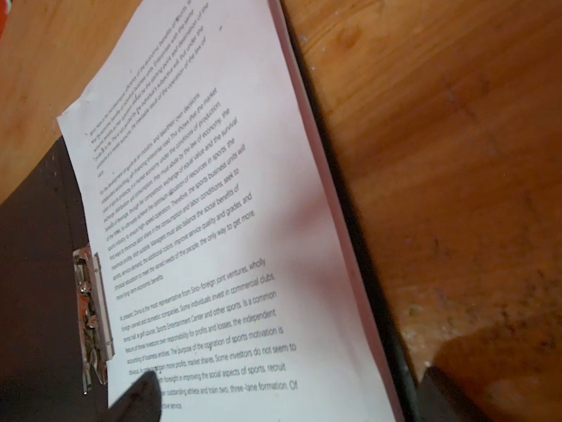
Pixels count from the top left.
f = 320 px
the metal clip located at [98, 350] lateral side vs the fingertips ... left
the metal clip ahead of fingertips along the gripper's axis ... 10 centimeters
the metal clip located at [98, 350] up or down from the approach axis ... down
